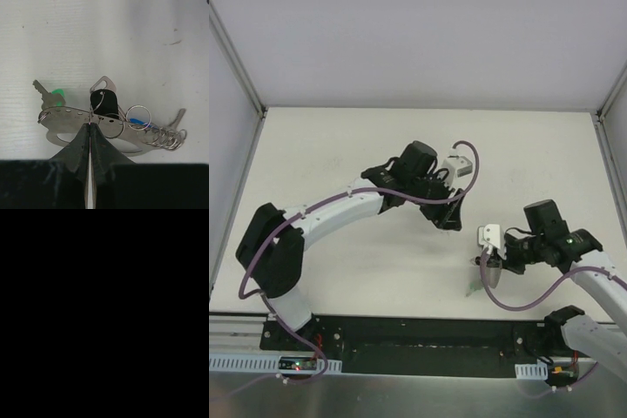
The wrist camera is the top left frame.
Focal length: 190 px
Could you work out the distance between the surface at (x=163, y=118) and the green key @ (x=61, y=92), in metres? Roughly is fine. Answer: They're about 0.14 m apart.
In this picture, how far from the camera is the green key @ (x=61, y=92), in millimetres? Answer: It's roughly 228 mm from the lens.
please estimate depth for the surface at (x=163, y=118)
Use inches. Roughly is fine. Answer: Approximately 10 in.
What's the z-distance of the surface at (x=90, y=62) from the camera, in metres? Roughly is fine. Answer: Depth: 0.23 m.
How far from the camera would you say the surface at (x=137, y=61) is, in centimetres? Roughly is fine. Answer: I'd say 24 cm.
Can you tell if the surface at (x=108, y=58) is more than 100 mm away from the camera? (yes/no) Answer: yes
